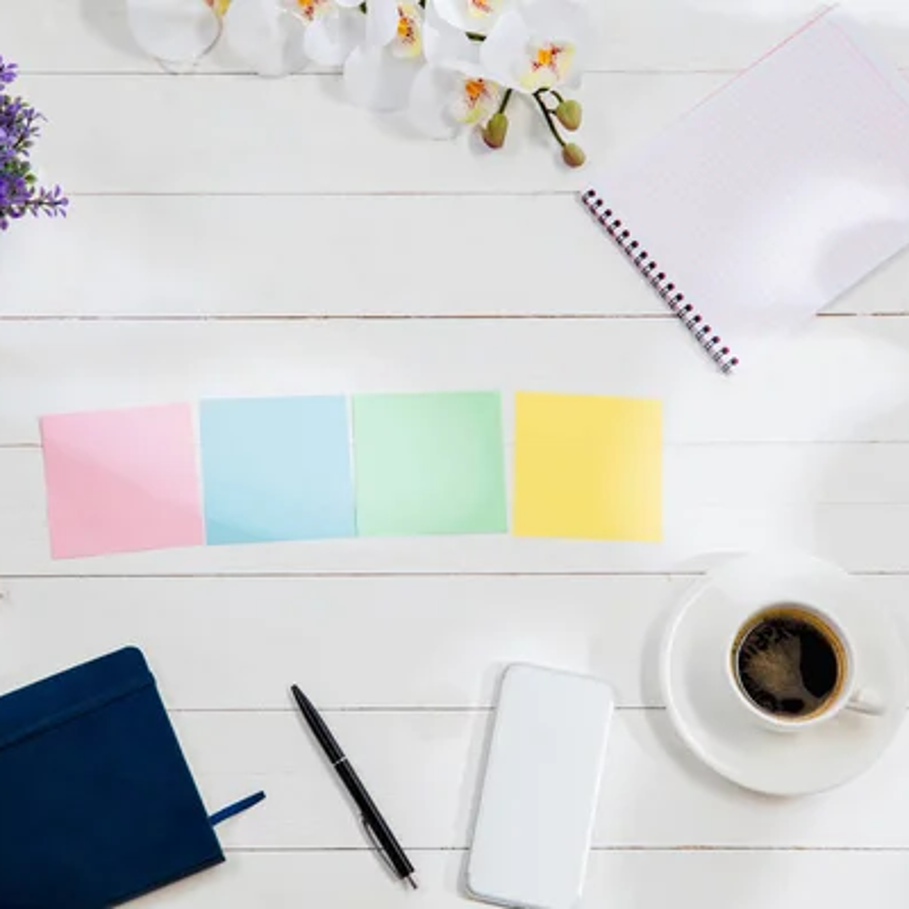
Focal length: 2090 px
the black pen at column 355, row 791 → the pink sticky note at column 121, row 480 length - 0.223 m
the white coffee cup camera range - 1.148 m
the pink sticky note at column 121, row 480 camera depth - 1.203 m
range to the white saucer - 1.163 m
the spiral notebook at column 785, row 189 depth - 1.211 m
the black pen observed depth - 1.186 m
the surface at column 348, row 139 camera range - 1.217 m
